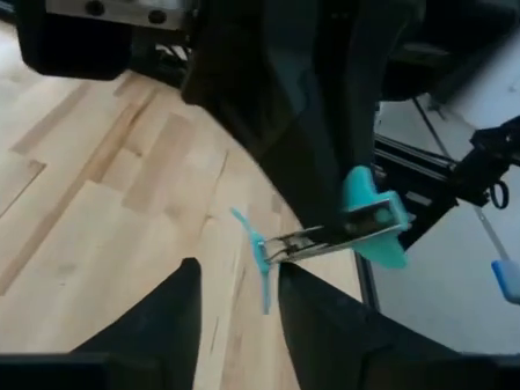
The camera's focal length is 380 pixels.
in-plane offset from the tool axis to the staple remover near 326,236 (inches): right by 1.0, up by 0.4
